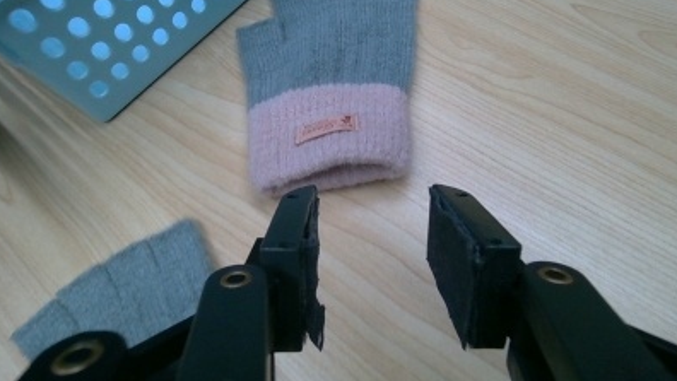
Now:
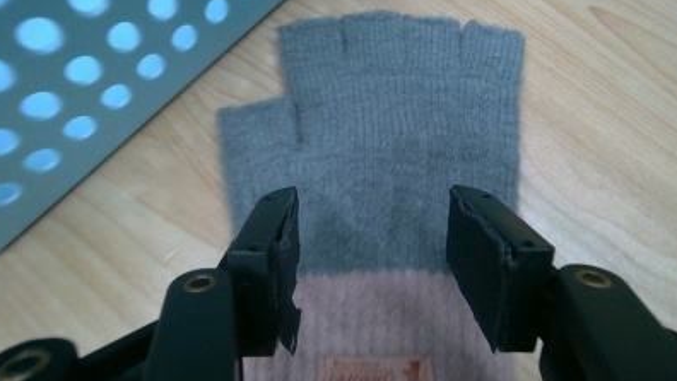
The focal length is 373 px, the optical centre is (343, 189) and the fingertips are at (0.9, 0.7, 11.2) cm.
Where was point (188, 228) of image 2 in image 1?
[221, 95]
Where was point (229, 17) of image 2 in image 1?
out of view
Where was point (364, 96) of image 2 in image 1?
[321, 11]
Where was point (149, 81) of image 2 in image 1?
[198, 14]
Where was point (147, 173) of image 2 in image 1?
[195, 73]
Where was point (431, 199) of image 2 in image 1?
[360, 55]
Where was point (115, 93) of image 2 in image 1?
[178, 18]
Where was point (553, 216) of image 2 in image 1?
[440, 66]
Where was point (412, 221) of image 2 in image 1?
[349, 66]
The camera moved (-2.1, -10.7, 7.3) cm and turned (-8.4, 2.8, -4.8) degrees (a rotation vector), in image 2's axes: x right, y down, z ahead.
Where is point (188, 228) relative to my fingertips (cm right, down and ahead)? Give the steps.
Same point in image 1: (221, 95)
Lens distortion: small
Corrected for the turn = (221, 95) rotated by (8.4, -2.8, 4.8) degrees = (205, 20)
Shift in y = 20 - 228 = -208 px
Pixels from centre = 20 - 189 = -169 px
Depth = (focal length · move down - pixels from centre · move ahead) / shift = (373 · (-10.7) - (-169) · 7.3) / (-208) = (-3991.1 - (-1233.7)) / (-208) = -2757.4 / (-208) = 13.3 cm
Right of the camera = (x - centre x) · depth / focal length = (188 - 343) · 13.3 / 373 = -5.5 cm
Down from the camera = (y - centre y) · depth / focal length = (228 - 189) · 13.3 / 373 = 1.4 cm
Offset = (right, down, depth) - fingertips = (-5.5, 1.4, 13.3) - (0.9, 0.7, 11.2) = (-6.4, 0.7, 2.1) cm
Would closing now pinch that exact spot? no
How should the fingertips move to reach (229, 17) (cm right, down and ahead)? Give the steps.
Same point in image 1: out of view, so can't triangulate
Estimated depth ≈ 13.6 cm
Right of the camera = (x - centre x) · depth / focal length = (229 - 343) · 13.6 / 373 = -4.2 cm
Down from the camera = (y - centre y) · depth / focal length = (17 - 189) · 13.6 / 373 = -6.3 cm
Offset = (right, down, depth) - fingertips = (-4.2, -6.3, 13.6) - (0.9, 0.7, 11.2) = (-5.1, -7.0, 2.4) cm
Would closing now pinch that exact spot? no
